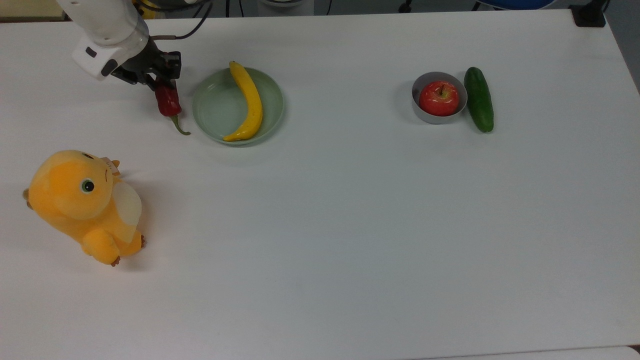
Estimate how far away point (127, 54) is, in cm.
73.5
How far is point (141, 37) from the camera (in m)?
0.734
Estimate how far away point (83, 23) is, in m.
0.649
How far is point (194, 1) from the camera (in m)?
0.679
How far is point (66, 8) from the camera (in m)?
0.622
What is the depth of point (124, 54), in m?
0.731
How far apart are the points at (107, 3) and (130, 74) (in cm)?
26.6
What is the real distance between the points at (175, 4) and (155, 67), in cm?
20.9
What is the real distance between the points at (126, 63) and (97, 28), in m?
0.118
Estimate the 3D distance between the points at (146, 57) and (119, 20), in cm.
11.5
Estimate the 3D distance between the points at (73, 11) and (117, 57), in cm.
11.1
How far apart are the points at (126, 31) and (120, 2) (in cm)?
5.1
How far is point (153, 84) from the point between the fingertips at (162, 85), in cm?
1.9
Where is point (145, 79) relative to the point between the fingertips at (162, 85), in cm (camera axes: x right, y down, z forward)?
-1.7, -0.1, -4.9
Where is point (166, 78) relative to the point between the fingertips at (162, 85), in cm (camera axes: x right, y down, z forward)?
2.5, -0.4, -4.9
